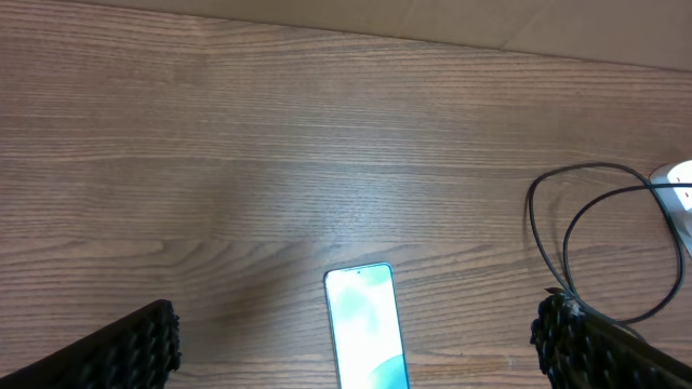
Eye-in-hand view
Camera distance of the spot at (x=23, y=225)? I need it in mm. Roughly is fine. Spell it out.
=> three hundred forty-four millimetres
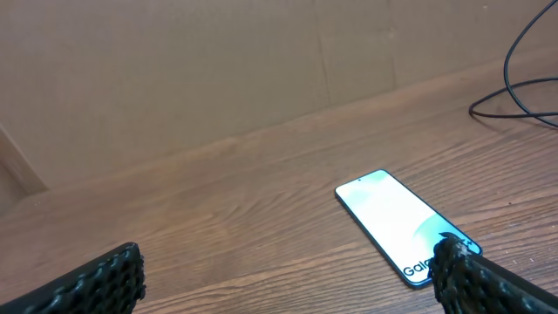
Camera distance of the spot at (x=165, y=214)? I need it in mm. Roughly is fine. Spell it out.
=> four hundred forty-eight millimetres
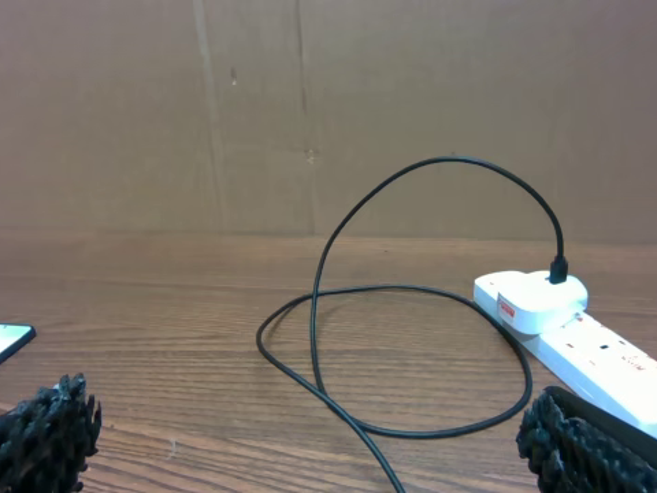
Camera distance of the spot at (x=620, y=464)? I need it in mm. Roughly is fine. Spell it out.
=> seventy millimetres
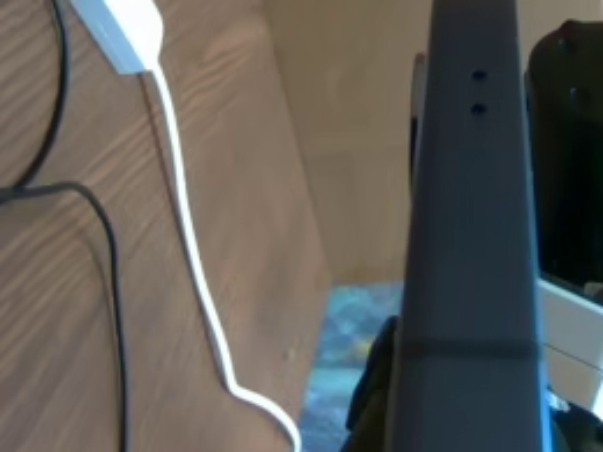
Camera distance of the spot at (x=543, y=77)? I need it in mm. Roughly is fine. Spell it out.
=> two hundred thirty-three millimetres
